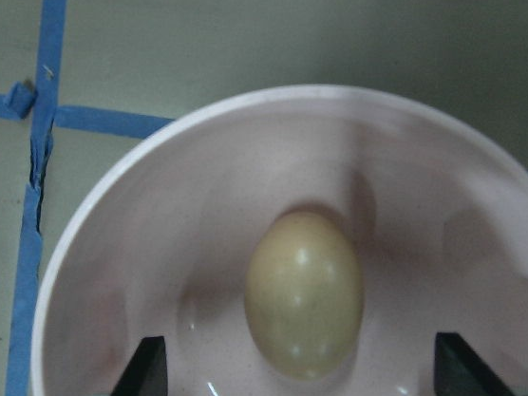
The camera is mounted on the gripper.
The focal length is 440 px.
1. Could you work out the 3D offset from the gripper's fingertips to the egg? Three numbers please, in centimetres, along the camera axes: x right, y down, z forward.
0.1, -2.8, -1.2
